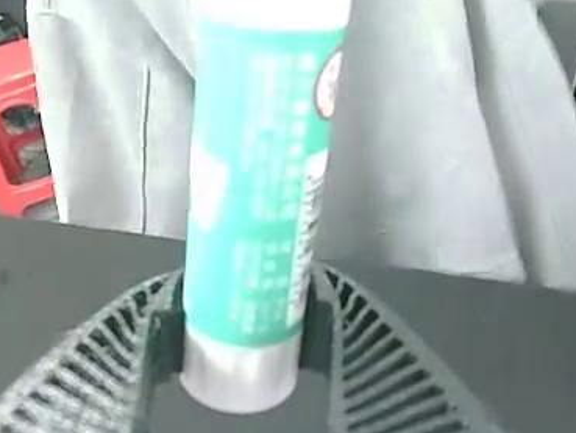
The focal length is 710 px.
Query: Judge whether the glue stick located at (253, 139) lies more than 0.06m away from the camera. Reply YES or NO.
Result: YES.
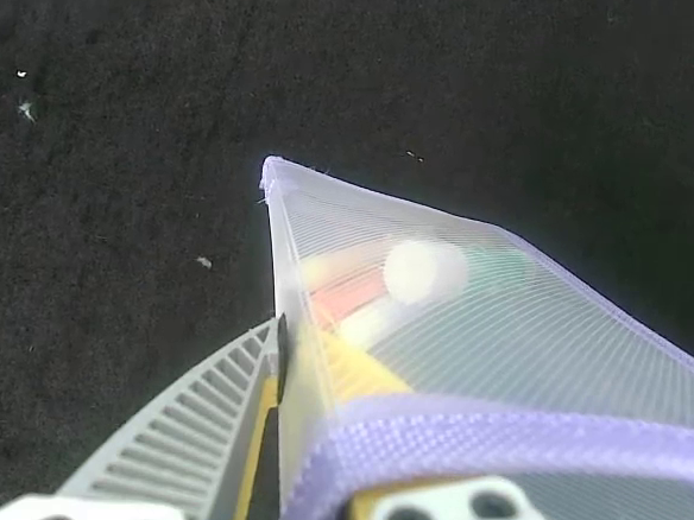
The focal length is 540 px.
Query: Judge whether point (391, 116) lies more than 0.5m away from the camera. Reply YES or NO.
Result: NO.
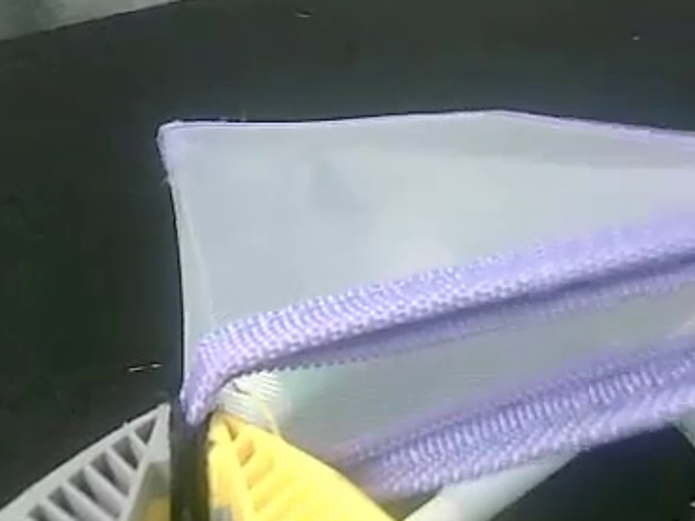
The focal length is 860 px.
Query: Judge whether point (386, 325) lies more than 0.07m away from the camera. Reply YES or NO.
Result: YES.
